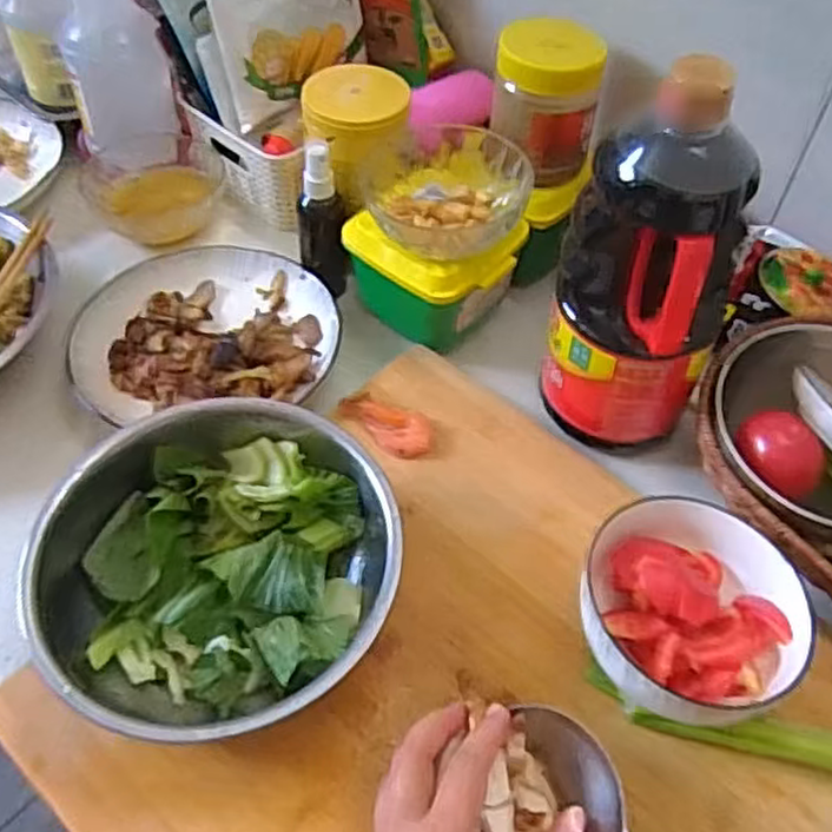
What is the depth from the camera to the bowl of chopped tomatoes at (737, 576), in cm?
47.0
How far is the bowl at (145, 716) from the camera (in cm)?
47.5
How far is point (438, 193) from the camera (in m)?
0.59
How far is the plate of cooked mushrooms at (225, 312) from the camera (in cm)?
64.6
